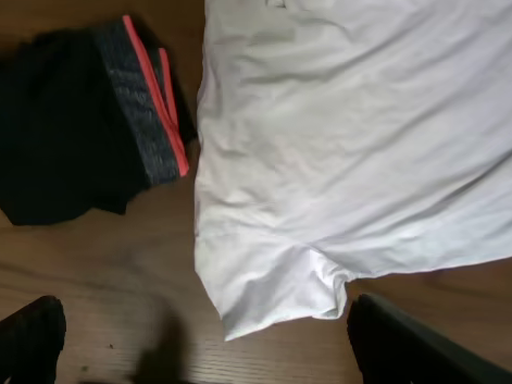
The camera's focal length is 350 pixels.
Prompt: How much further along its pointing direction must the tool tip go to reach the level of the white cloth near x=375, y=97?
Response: 38.6 centimetres

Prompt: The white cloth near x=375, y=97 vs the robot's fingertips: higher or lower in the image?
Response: higher

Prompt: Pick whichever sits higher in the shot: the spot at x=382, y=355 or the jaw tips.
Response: the jaw tips

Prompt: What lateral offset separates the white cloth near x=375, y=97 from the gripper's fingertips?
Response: 21.6 centimetres right

